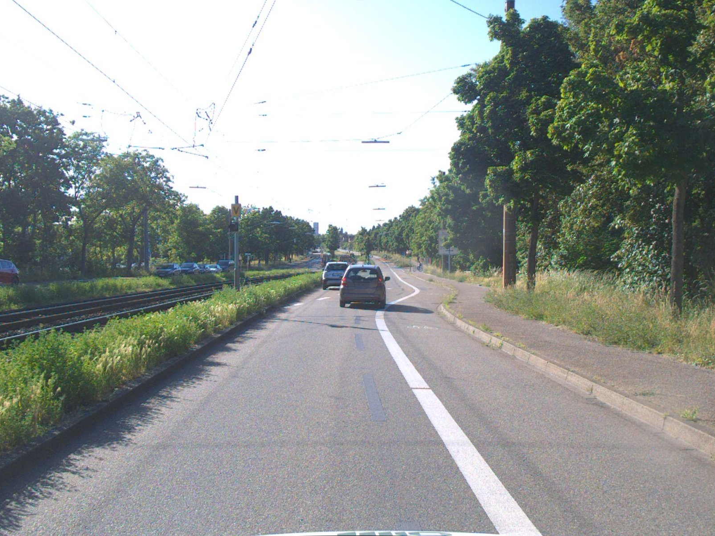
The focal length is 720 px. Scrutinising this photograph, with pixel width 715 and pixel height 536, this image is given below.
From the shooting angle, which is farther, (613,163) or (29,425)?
(613,163)

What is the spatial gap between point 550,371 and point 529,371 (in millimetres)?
340

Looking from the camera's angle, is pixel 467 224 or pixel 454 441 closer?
pixel 454 441

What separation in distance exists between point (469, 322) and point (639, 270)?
42.3 feet

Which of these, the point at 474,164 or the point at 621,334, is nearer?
the point at 621,334

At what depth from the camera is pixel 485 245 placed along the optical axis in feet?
184

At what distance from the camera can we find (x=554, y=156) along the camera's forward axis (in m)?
21.8

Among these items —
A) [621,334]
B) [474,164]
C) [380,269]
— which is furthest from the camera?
[380,269]

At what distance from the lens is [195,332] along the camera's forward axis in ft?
39.2

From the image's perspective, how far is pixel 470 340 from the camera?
15.6m

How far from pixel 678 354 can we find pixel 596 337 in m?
2.36

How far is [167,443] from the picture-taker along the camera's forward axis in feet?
20.7

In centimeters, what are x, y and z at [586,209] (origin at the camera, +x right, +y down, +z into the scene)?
(903, -219, 2846)

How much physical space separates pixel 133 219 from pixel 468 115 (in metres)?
58.0

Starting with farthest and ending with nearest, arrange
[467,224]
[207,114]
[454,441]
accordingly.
[467,224] > [207,114] > [454,441]

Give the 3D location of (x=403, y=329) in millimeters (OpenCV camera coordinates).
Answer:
(1137, 1450, 17877)

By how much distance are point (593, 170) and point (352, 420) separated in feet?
69.4

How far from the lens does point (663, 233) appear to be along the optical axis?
24620 millimetres

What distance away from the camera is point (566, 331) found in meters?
15.8

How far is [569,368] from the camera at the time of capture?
10.3 meters

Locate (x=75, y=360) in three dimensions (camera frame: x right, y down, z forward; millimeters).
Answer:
(-2884, 903, 7372)

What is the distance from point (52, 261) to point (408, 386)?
190 feet

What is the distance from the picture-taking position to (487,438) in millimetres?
6614
